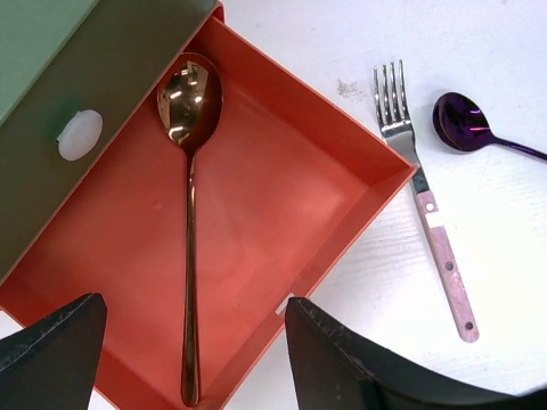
Q: If the white knob were pushed farther away from the gripper in the camera view, which side of the gripper would it end up on, right or left?
[a] left
[b] right
A: a
Q: Hit the white knob from its left side, as seen in the image: would it move toward the picture's middle?
[a] yes
[b] no
A: a
